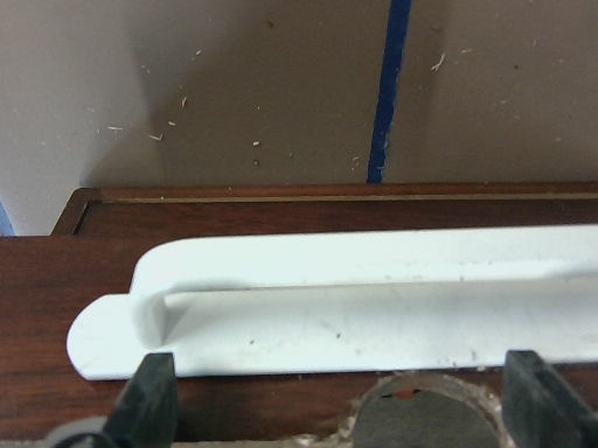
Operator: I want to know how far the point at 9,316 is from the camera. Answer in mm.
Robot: 197
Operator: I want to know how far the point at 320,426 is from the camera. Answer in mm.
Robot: 158
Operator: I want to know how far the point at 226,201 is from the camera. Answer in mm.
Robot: 321
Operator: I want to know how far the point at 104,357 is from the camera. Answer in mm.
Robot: 170
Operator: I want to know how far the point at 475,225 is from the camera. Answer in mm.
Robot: 305
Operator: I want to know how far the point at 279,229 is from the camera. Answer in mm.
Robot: 303
